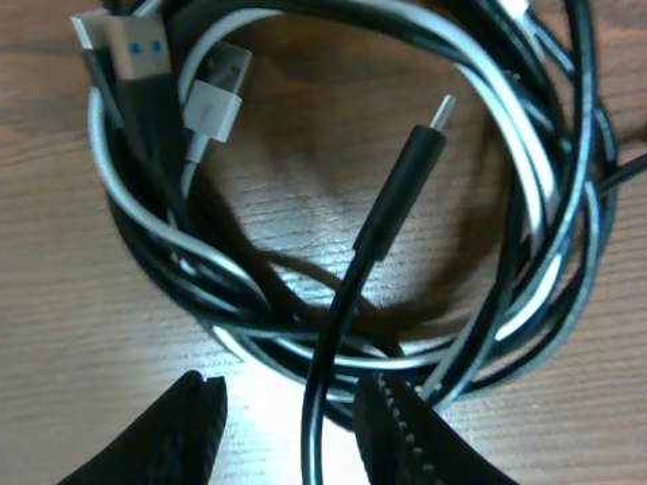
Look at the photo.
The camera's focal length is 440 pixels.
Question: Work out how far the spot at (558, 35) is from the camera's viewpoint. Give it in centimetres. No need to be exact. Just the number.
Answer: 13

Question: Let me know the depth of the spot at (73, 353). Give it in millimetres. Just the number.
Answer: 147

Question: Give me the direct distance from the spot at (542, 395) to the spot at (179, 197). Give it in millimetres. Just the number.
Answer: 149

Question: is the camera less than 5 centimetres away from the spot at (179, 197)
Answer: no

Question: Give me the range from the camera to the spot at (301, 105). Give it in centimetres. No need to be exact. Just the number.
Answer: 13

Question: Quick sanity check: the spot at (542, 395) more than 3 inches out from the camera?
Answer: yes

